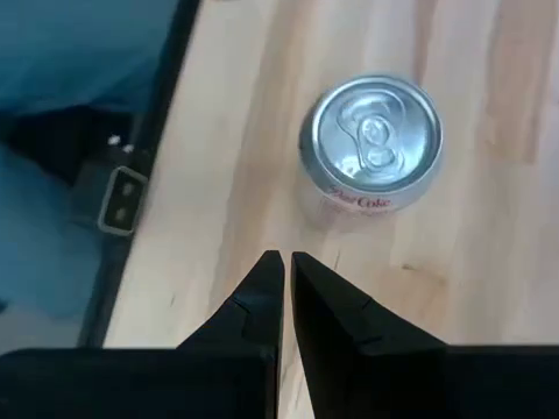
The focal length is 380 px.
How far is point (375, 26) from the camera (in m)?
0.29
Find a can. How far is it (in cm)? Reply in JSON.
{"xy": [369, 139], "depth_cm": 15.9}
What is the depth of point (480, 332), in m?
0.25
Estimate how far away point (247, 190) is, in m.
0.29
